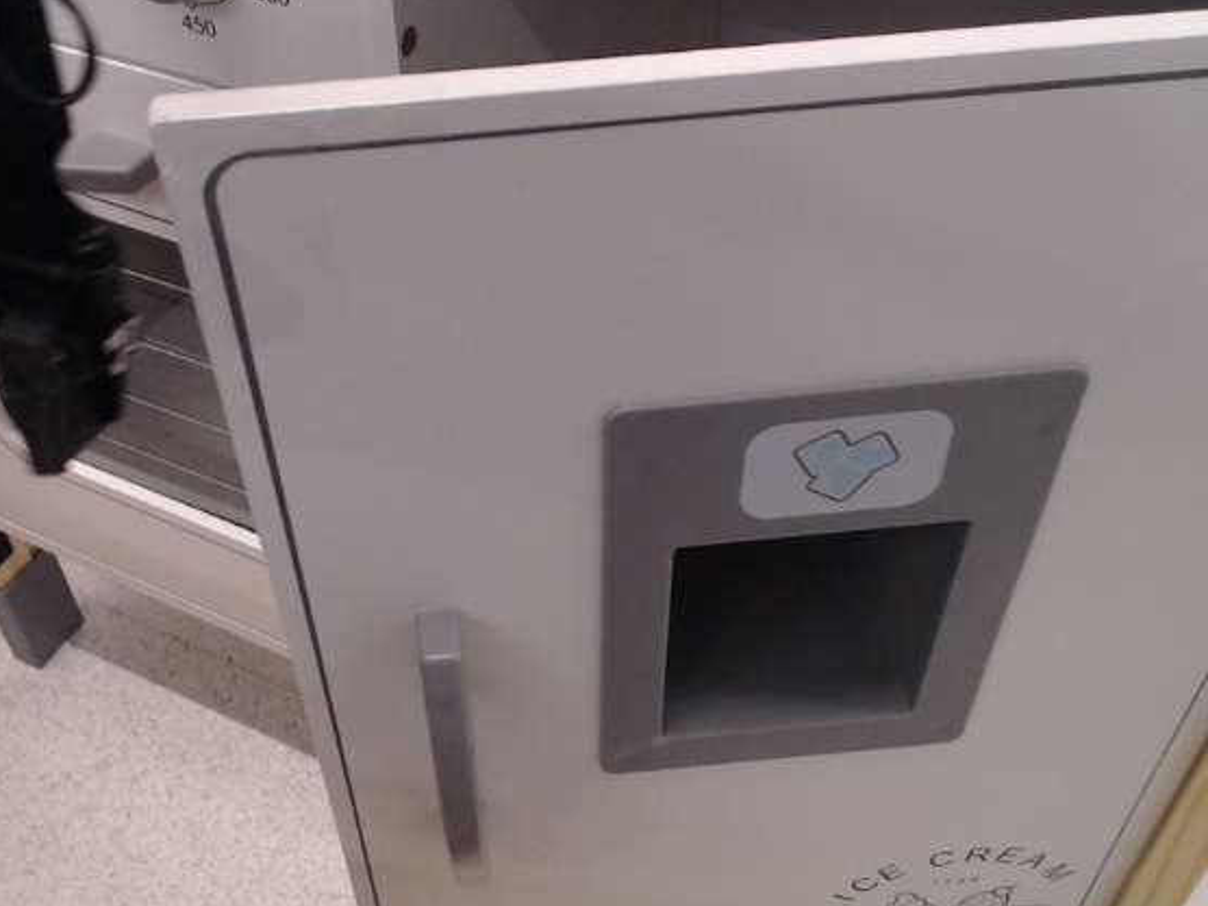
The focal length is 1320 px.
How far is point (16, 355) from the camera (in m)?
0.28
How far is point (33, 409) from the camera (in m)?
0.29
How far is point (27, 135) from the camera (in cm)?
28.4
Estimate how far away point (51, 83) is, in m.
0.28
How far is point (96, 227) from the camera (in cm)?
27.2
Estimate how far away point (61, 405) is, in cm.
29.0
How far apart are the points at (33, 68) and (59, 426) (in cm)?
7.6
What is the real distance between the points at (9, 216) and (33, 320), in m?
0.02
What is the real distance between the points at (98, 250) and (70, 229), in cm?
1.0
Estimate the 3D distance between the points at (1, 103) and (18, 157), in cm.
1.4
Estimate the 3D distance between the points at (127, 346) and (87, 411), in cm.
3.7
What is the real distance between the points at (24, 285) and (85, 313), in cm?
1.3
